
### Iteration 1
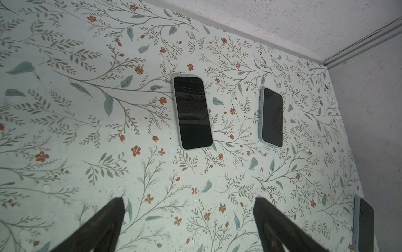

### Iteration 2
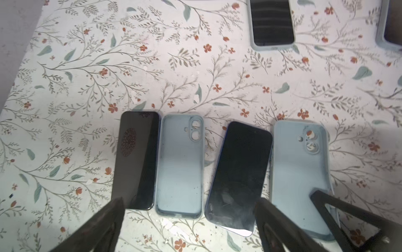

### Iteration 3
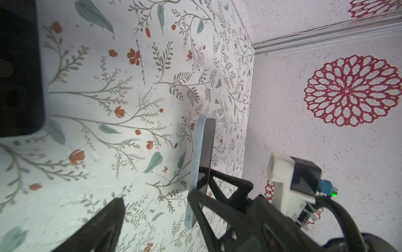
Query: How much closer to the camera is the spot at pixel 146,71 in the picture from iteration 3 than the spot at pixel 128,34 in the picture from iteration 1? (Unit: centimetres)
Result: 12.3 centimeters
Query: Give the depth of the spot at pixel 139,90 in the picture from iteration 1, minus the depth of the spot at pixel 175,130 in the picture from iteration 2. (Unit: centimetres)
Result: 3.7 centimeters
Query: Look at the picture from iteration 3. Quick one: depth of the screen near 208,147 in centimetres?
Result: about 20.6 centimeters
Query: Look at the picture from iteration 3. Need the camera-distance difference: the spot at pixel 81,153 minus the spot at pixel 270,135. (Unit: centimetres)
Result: about -43.9 centimeters
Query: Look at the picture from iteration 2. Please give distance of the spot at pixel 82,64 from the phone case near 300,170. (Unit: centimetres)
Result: about 43.2 centimeters
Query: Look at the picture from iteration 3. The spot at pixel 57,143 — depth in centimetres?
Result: about 11.4 centimeters
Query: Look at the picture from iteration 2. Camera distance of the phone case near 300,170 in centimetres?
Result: about 21.4 centimeters
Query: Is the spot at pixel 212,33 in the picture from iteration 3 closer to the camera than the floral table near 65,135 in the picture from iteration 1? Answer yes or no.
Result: no
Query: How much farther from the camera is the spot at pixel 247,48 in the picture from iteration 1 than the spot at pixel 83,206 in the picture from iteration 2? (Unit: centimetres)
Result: 19.4 centimeters
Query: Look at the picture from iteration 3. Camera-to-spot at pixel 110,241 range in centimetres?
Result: about 8.4 centimeters
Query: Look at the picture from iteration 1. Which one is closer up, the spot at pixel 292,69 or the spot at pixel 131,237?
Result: the spot at pixel 131,237
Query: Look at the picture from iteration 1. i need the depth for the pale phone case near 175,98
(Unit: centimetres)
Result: about 28.9 centimeters
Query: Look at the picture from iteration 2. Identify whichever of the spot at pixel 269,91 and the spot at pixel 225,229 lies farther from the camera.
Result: the spot at pixel 269,91
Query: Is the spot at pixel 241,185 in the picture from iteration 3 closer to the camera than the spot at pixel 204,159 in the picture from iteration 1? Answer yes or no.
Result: yes
